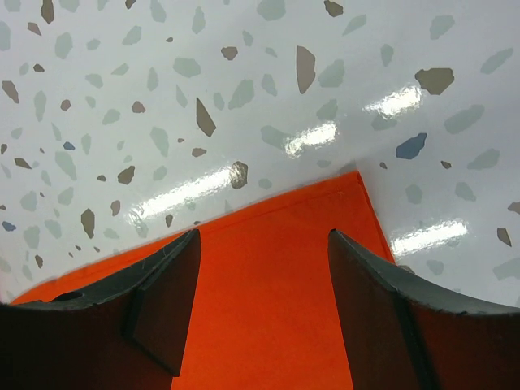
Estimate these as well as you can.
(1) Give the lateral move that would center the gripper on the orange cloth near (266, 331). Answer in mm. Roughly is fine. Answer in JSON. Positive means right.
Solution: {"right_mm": 1}
